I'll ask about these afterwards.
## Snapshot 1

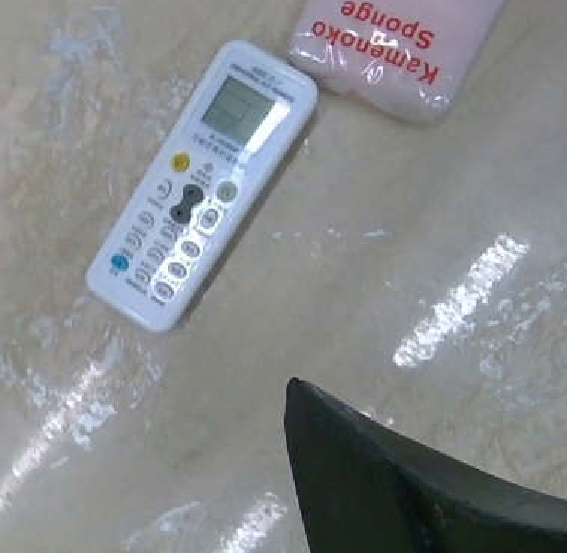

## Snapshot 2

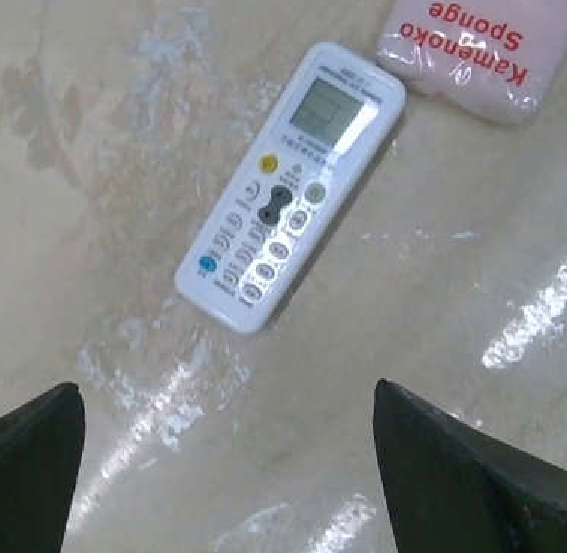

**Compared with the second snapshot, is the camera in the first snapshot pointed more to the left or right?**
right

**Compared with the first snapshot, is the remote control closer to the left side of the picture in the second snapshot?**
no

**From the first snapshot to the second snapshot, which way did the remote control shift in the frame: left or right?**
right

